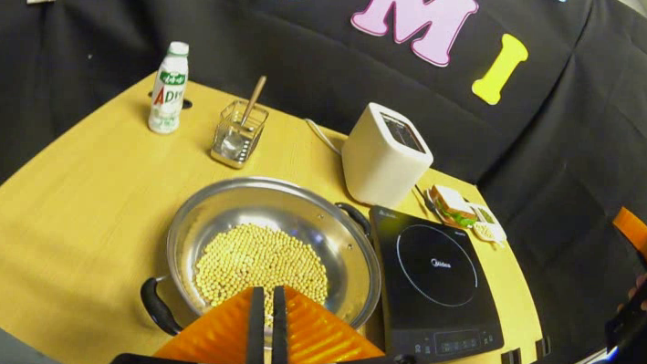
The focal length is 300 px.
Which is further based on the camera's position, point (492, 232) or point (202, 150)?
point (492, 232)

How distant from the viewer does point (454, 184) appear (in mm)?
955

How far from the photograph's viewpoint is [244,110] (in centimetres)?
56.8

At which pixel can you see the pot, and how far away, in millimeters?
(274,260), 395 millimeters

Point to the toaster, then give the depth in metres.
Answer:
(386, 155), 0.558 metres

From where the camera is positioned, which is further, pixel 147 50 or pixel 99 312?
pixel 147 50

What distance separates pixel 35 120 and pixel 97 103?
0.760ft

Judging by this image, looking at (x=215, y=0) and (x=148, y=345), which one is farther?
(x=215, y=0)

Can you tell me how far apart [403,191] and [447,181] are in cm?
43.2

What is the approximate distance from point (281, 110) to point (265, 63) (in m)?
0.18

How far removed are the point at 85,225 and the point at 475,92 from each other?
117.3 centimetres

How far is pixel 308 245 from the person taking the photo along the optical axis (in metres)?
0.44

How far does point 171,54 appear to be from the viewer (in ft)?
1.37

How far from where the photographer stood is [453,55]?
824 millimetres

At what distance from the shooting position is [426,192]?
2.561ft

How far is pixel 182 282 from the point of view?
0.27m

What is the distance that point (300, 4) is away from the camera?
0.67 metres

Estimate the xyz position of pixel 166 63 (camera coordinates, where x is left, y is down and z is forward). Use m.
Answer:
(0.274, -0.240, 0.426)

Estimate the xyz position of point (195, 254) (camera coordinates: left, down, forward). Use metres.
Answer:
(0.158, 0.109, 0.338)
